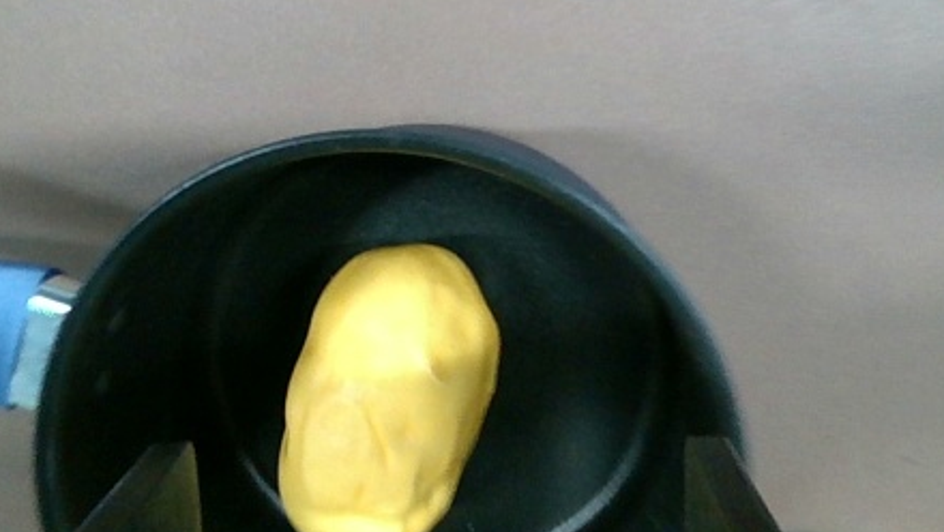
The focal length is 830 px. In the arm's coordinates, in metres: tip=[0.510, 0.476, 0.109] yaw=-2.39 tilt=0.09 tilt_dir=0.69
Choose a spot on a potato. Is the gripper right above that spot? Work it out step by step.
Potato: at (393, 378)
Going straight down, the gripper lands at: (478, 339)
Offset right in the image ≈ -0.021 m
Offset up in the image ≈ -0.006 m
Image right, in the arm's axes = (cos(yaw), sin(yaw)) = (cos(-2.39), sin(-2.39)) = (-0.731, -0.683)
Image up, in the arm's axes = (-sin(yaw), cos(yaw)) = (0.683, -0.731)
Move = offset right · image right + offset up · image up = -0.021 · (-0.731, -0.683) + (-0.006) · (0.683, -0.731) = (0.011, 0.019) m
Goal = tip + move = (0.510, 0.476) + (0.011, 0.019) = (0.521, 0.495) m
Distance to move = √(0.011² + 0.019²) = 0.022 m
Lined up (within 0.02 m)? 0.022 ≥ 0.02, so no
